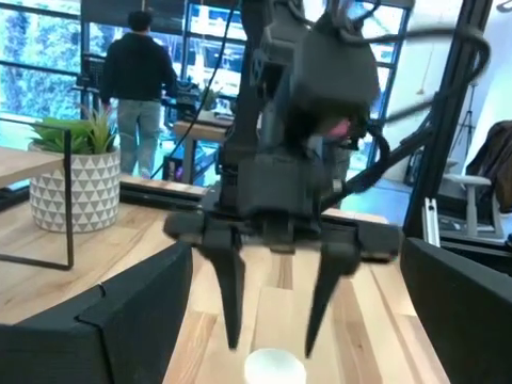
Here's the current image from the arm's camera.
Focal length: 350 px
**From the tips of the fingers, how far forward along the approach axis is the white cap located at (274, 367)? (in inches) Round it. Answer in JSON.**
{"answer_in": 4}

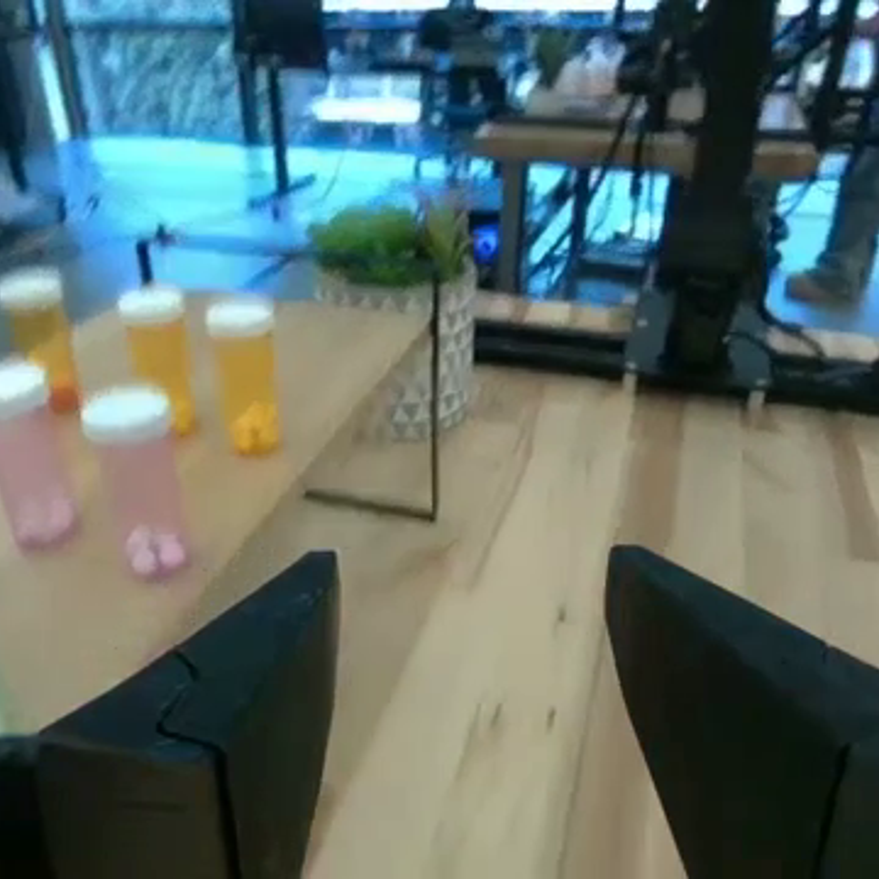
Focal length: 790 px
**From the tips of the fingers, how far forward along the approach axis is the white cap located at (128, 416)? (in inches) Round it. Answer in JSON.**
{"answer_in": 5}

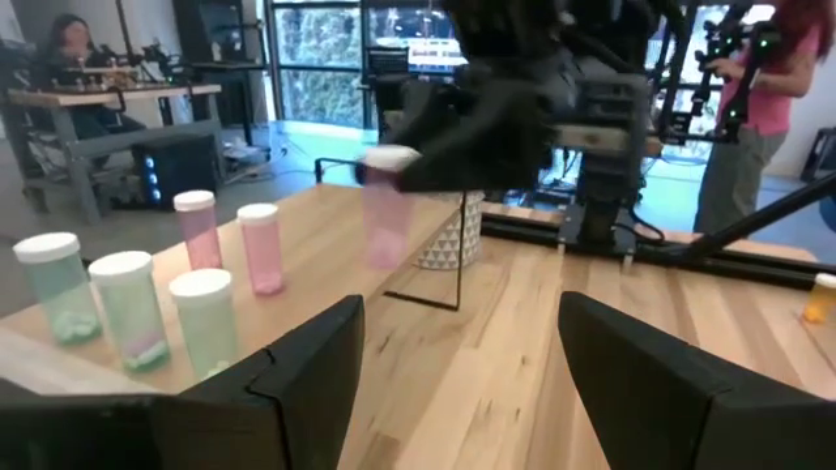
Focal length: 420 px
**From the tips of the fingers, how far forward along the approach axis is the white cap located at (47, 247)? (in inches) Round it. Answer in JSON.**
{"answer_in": 4}

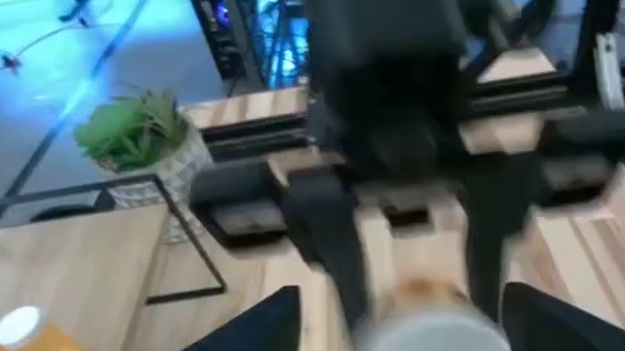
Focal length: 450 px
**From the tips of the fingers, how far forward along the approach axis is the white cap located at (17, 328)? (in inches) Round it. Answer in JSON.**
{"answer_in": 5}

